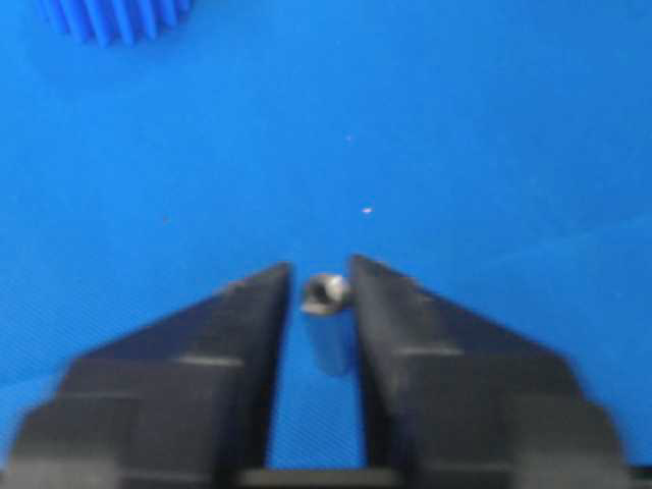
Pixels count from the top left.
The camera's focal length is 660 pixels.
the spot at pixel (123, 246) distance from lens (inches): 8.6
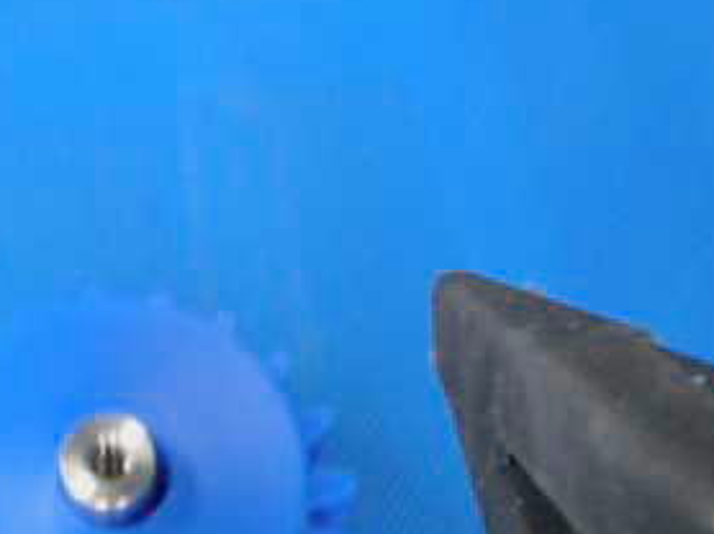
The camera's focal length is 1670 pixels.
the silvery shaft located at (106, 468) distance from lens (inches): 8.0
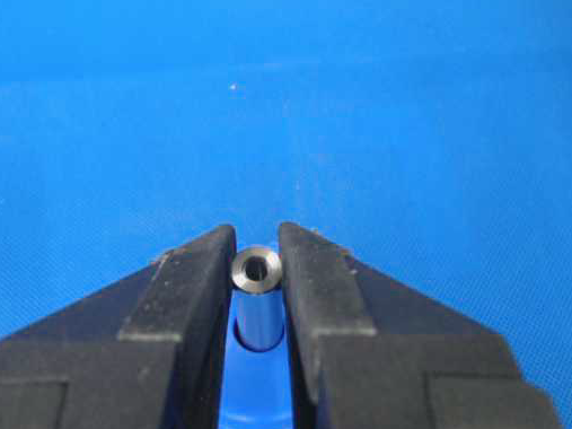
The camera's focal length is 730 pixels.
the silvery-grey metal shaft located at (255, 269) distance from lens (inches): 6.1
